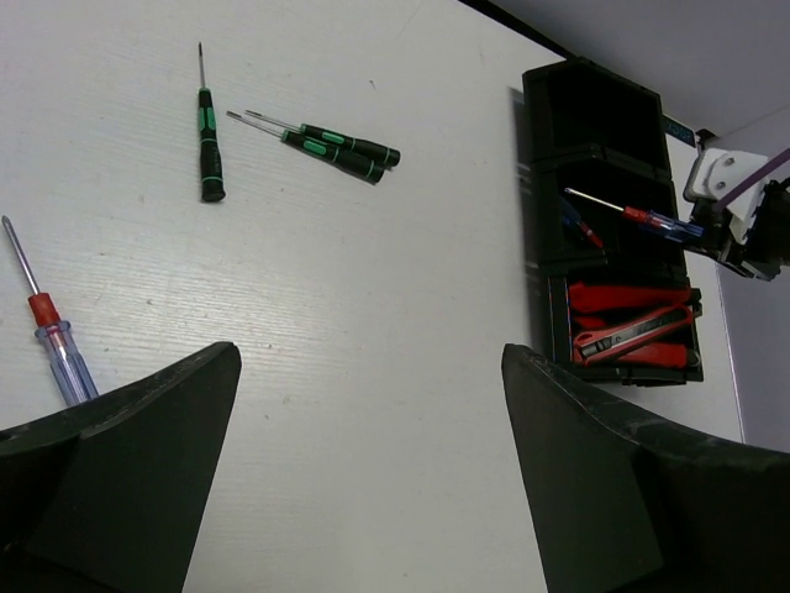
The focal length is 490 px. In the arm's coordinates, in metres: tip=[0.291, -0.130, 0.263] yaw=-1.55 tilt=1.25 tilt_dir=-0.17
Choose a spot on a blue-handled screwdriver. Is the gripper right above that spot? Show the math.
Blue-handled screwdriver: pixel (53, 332)
Going straight down, the gripper lands at: (211, 413)
Offset right in the image ≈ -0.106 m
Offset up in the image ≈ 0.044 m
Image right, in the arm's axes = (cos(yaw), sin(yaw)) = (cos(-1.55), sin(-1.55)) = (0.021, -1.000)
Image up, in the arm's axes = (-sin(yaw), cos(yaw)) = (1.000, 0.021)
Move = offset right × image right + offset up × image up = -0.106 × (0.021, -1.000) + 0.044 × (1.000, 0.021) = (0.042, 0.107) m
New position = tip + move = (0.291, -0.130) + (0.042, 0.107) = (0.333, -0.023) m
Length of the move = √(0.042² + 0.107²) = 0.115 m
Lined up (within 0.02 m)? 0.115 ≥ 0.02, so no
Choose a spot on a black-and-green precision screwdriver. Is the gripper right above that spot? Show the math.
Black-and-green precision screwdriver: pixel (363, 167)
Going straight down, the gripper lands at: (211, 413)
Offset right in the image ≈ 0.107 m
Offset up in the image ≈ 0.228 m
Image right, in the arm's axes = (cos(yaw), sin(yaw)) = (cos(-1.55), sin(-1.55)) = (0.021, -1.000)
Image up, in the arm's axes = (-sin(yaw), cos(yaw)) = (1.000, 0.021)
Move = offset right × image right + offset up × image up = 0.107 × (0.021, -1.000) + 0.228 × (1.000, 0.021) = (0.230, -0.102) m
New position = tip + move = (0.291, -0.130) + (0.230, -0.102) = (0.521, -0.232) m
Length of the move = √(0.230² + (-0.102)²) = 0.252 m
Lined up (within 0.02 m)? 0.252 ≥ 0.02, so no
